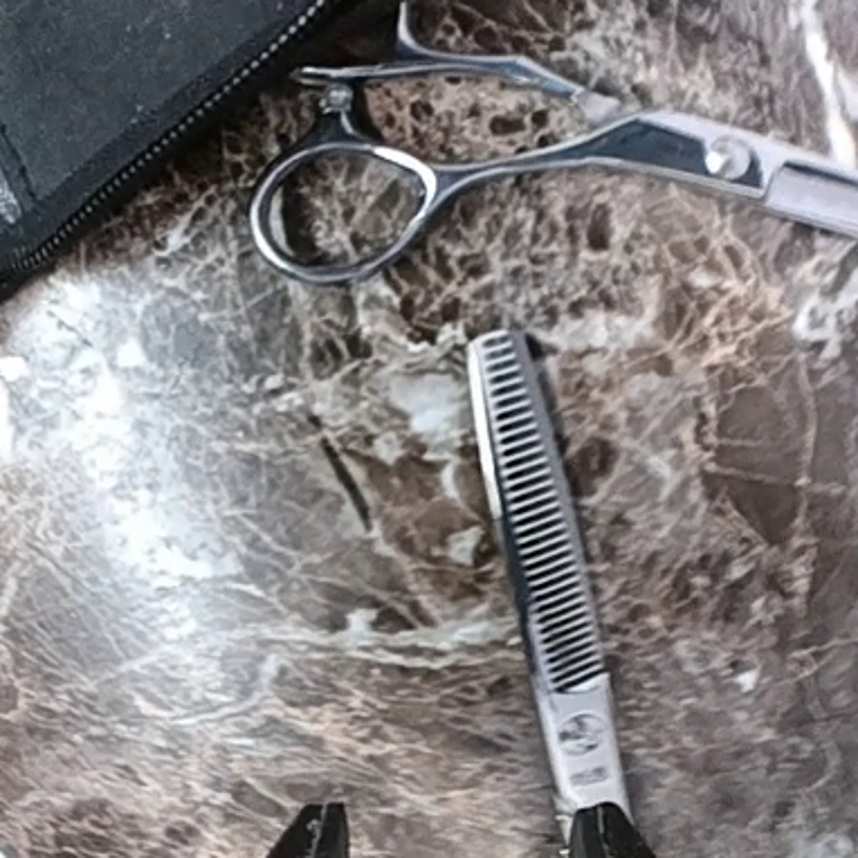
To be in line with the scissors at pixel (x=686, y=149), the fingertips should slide 37 mm to the right.
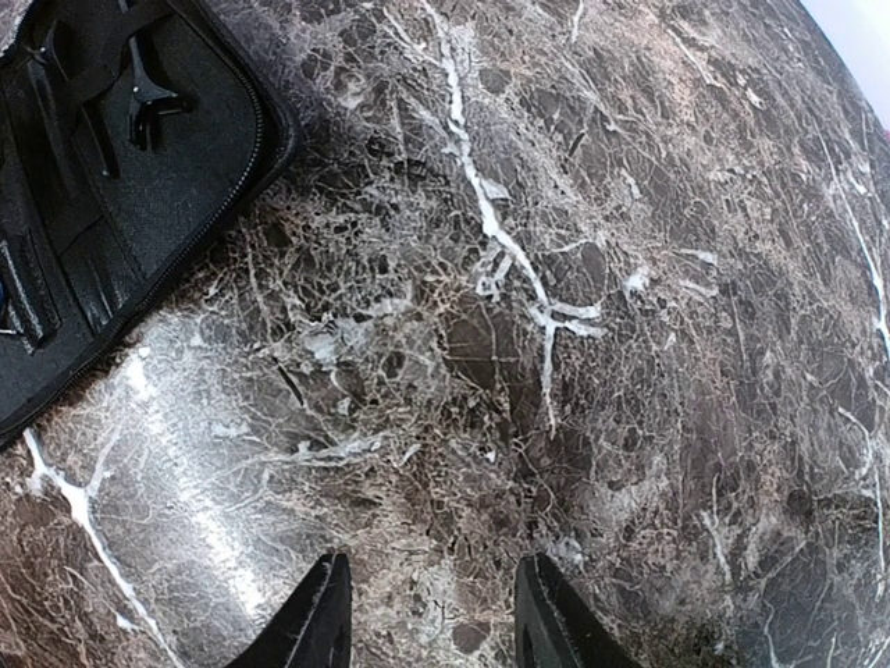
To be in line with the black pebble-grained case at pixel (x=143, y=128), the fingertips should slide 113 mm to the left.
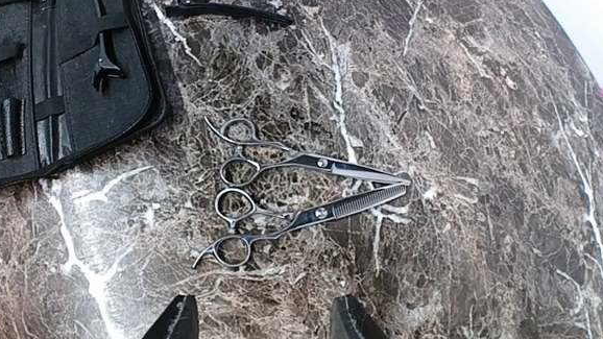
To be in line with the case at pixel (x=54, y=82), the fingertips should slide 188 mm to the left.
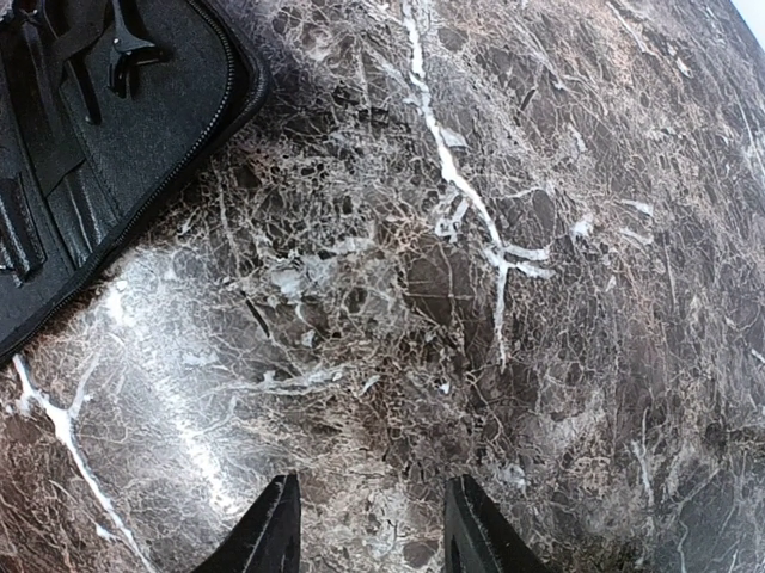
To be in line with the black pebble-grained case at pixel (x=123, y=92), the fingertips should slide 104 mm to the left.
